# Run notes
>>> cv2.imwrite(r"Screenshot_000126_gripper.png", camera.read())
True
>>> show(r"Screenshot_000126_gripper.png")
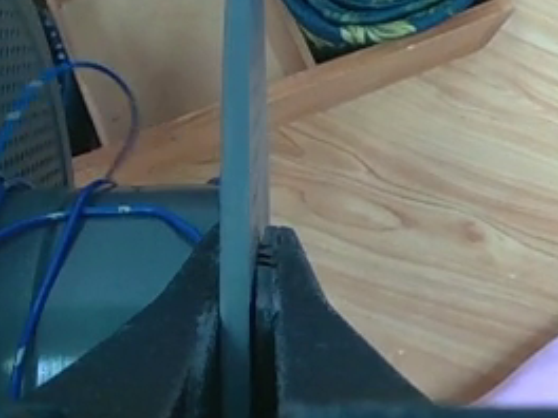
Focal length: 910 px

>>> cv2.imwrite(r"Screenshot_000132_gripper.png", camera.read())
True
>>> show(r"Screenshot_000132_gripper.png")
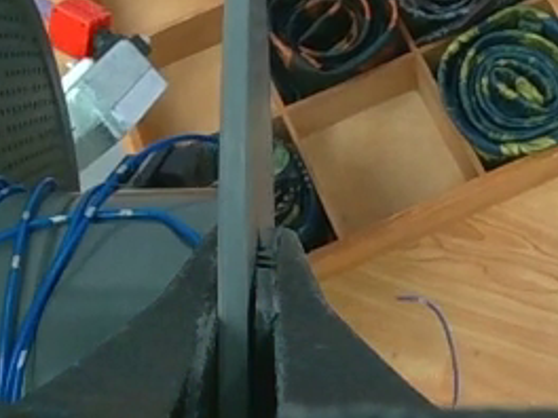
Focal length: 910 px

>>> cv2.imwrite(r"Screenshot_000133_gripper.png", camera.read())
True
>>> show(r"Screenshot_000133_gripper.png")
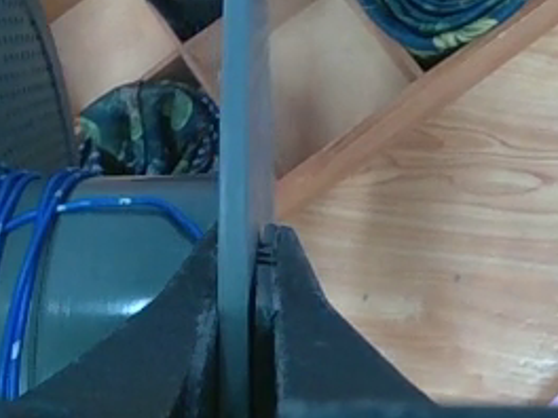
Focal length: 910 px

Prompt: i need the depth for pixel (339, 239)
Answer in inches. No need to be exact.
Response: 18 in or so.

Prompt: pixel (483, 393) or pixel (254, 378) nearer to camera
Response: Pixel (254, 378) is nearer.

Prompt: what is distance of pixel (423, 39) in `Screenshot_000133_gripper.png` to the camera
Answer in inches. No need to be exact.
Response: It's roughly 16 in from the lens.

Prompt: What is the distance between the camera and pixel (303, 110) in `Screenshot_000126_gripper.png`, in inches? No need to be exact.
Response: Looks like 15 in.

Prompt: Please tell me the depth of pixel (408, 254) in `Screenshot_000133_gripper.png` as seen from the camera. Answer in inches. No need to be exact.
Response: Approximately 18 in.

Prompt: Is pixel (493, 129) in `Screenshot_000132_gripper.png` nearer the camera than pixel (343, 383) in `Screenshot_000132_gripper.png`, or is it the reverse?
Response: That's pixel (343, 383) in `Screenshot_000132_gripper.png`.

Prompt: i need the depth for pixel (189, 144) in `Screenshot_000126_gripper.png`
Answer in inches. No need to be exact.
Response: 14 in from the camera.

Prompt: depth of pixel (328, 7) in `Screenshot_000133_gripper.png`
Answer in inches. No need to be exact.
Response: Depth: 19 in.

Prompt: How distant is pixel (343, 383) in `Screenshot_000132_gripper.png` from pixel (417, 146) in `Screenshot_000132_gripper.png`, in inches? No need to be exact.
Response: Estimated: 19 in.

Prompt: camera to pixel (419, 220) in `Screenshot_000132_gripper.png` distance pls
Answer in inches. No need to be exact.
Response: It's roughly 20 in from the lens.

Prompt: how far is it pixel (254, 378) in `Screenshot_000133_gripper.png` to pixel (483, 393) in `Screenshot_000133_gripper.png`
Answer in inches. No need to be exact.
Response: Best guess: 14 in.

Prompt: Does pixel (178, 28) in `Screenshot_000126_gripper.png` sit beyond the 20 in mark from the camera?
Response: no

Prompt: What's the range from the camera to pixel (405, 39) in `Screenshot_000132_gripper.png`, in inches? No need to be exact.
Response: Close to 20 in.

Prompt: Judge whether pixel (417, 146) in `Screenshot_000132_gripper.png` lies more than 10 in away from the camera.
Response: yes

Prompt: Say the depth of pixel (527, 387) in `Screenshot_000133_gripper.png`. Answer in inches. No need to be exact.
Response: Its depth is about 17 in.

